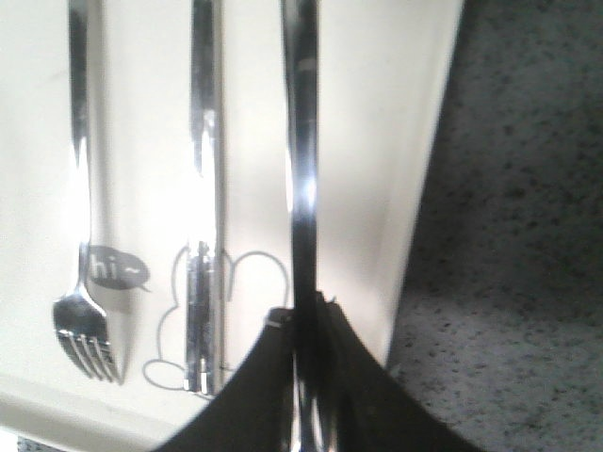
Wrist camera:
* **the spot at (91, 250) camera depth:** 19 centimetres.
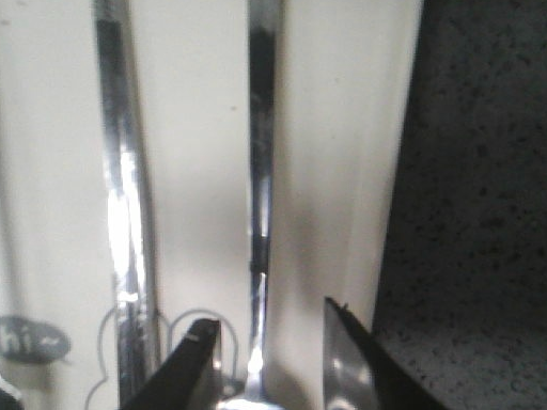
* **the spot at (279, 75) camera depth:** 15 centimetres.
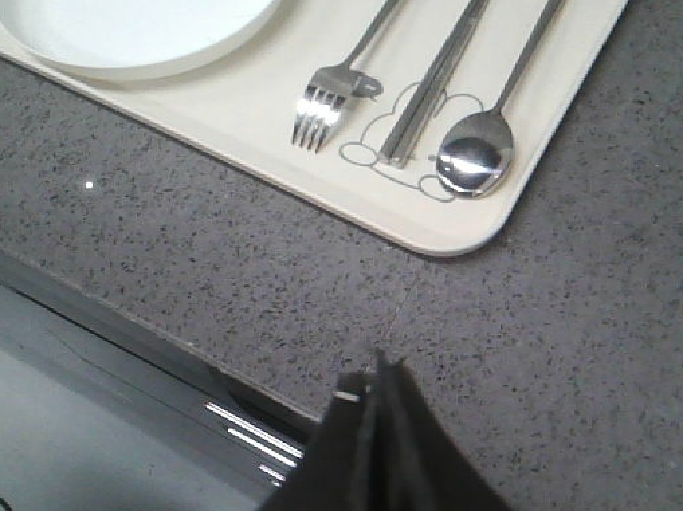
* **the spot at (643, 279) camera depth:** 30 centimetres.
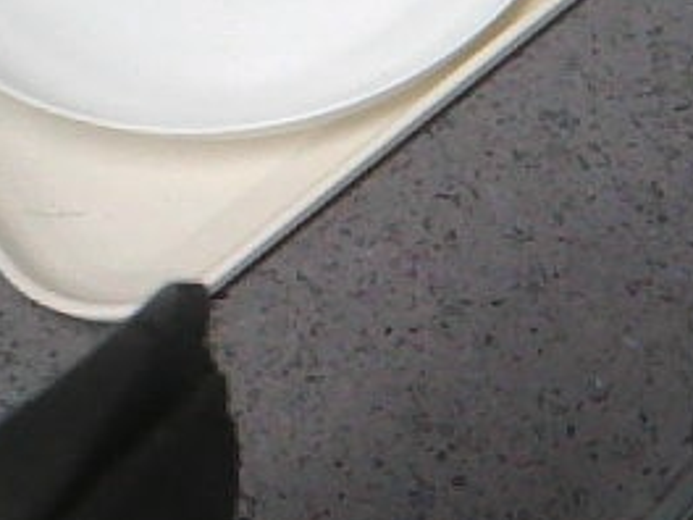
* **the spot at (6, 198) camera depth:** 31 centimetres.
